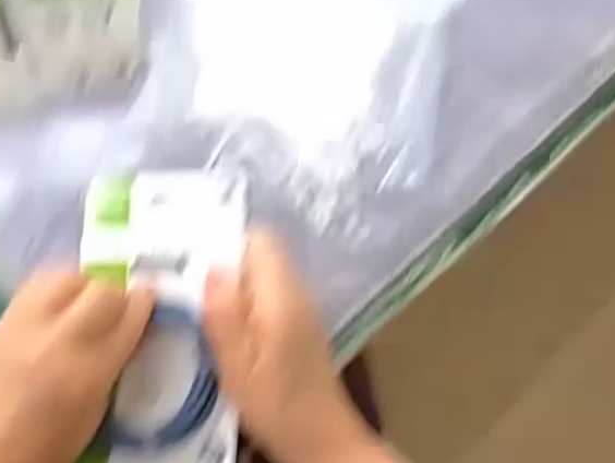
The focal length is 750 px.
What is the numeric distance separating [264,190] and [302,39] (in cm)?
12.8

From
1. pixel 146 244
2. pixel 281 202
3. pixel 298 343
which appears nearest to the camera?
pixel 298 343

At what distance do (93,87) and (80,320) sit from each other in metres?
0.210

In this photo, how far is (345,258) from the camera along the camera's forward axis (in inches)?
18.54

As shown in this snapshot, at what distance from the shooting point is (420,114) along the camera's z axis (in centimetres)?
51.7

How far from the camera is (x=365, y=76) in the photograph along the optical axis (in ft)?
1.747

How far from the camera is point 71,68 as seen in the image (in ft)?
1.612

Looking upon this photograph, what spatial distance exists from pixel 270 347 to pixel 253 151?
0.531 ft

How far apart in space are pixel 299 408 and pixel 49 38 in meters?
0.285

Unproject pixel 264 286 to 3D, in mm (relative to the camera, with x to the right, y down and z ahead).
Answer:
(-22, 28, 388)

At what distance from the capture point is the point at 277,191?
0.486 meters

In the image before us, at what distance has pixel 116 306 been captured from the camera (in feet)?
1.198

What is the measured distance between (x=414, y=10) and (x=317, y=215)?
0.188 m

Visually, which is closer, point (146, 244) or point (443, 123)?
point (146, 244)

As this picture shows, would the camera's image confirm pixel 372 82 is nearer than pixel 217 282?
No

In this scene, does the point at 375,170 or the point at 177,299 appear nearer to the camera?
the point at 177,299

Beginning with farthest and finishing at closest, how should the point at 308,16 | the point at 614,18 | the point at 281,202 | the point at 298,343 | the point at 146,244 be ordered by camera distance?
the point at 614,18
the point at 308,16
the point at 281,202
the point at 146,244
the point at 298,343

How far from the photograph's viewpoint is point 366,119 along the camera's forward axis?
51.3 cm

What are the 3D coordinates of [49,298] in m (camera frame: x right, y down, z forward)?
(-0.127, 0.033, 0.363)

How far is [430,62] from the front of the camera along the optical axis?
0.541 m

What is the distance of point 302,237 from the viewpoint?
47.7cm

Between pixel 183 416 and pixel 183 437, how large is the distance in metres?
0.012

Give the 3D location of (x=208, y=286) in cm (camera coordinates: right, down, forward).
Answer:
(-5.3, 2.9, 40.1)
